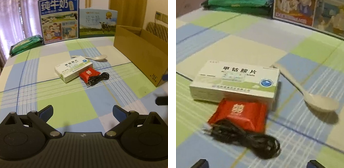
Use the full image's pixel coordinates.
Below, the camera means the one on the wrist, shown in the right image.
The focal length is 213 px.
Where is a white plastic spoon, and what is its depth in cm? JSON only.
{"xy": [310, 97], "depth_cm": 29.1}
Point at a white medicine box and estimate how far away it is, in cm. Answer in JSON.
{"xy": [235, 84], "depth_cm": 28.0}
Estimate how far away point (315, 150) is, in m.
0.24
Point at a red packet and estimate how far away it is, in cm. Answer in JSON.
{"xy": [241, 115], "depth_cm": 25.1}
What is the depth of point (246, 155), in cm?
23.0
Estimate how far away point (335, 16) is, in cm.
42.8
